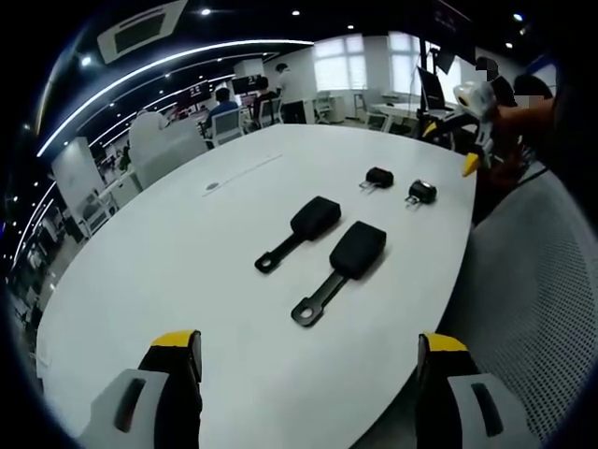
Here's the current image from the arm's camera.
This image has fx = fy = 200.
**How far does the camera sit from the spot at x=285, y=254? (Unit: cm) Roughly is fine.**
27 cm

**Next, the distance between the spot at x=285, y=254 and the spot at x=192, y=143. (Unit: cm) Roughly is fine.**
127 cm

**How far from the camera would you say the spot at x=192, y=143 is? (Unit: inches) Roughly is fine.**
42 in

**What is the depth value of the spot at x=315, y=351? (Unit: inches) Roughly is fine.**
7 in

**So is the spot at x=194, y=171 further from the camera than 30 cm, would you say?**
Yep

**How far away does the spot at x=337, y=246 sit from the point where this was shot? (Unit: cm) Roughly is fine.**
24 cm

